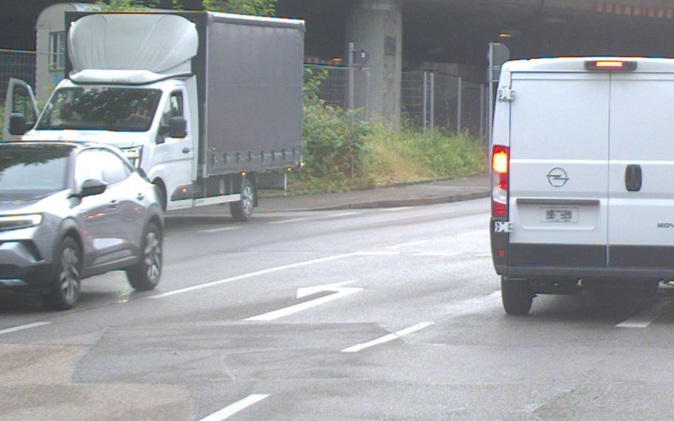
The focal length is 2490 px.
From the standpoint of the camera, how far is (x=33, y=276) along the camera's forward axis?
2268cm

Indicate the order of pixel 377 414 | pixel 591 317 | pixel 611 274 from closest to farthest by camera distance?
1. pixel 377 414
2. pixel 611 274
3. pixel 591 317

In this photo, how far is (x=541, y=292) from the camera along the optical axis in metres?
21.3

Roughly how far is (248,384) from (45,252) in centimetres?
705

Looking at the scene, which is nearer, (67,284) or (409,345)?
(409,345)

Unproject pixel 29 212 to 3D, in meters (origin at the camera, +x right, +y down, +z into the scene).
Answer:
(-2.81, 0.02, 22.77)

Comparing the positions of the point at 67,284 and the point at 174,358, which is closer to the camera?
the point at 174,358

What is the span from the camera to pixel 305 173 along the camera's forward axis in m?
41.7

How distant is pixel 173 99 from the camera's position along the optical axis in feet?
121

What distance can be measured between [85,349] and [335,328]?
9.42 ft

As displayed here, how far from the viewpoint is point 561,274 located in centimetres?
2056

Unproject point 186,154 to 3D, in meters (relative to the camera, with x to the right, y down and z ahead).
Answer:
(-2.18, -0.80, 36.04)

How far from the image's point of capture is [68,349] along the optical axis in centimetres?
1857

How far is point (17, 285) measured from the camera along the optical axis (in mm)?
22658

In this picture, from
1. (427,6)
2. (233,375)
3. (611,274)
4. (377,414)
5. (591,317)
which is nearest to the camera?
(377,414)

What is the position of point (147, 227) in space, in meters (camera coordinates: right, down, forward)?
(-1.85, 0.17, 24.32)

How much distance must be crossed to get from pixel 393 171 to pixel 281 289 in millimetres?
25515

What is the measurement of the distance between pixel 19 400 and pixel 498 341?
214 inches

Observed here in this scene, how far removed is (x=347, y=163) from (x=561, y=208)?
92.1ft

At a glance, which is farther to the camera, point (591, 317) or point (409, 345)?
point (591, 317)

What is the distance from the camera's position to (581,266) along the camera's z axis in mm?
20533

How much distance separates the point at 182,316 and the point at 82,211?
1632 millimetres

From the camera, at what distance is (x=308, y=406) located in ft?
48.3
